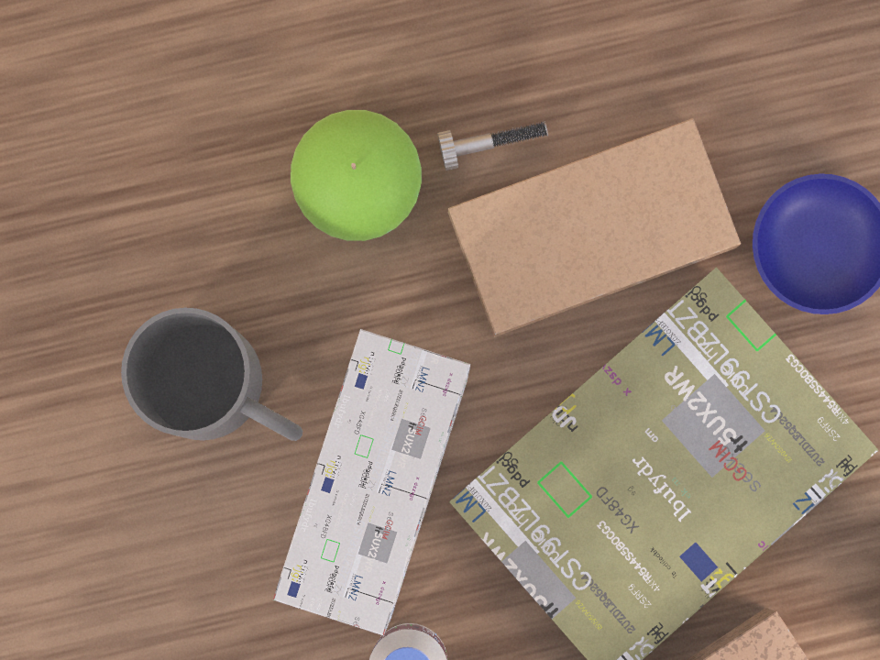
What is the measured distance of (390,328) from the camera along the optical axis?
1546mm

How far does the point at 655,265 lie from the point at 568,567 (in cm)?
19.0

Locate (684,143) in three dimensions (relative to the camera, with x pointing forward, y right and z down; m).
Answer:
(1.526, 0.149, -0.113)

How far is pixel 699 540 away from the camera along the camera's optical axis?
4.958 feet

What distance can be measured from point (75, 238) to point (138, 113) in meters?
0.09

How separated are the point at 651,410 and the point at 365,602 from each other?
0.867 feet

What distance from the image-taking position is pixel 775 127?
5.100ft

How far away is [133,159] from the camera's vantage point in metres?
1.55

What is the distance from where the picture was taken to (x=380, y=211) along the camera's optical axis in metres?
1.49

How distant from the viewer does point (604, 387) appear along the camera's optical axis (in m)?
1.52

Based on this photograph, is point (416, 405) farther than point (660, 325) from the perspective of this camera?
No

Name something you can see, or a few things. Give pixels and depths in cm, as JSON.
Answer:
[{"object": "bowl", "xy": [819, 244], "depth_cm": 154.5}, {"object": "mug", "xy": [196, 378], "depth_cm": 154.0}]

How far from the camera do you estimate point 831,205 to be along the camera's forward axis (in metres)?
1.55

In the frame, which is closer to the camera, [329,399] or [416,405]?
[416,405]

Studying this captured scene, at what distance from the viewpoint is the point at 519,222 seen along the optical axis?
152.3cm

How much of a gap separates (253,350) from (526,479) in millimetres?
184

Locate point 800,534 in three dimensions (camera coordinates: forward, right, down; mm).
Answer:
(1537, 221, 126)
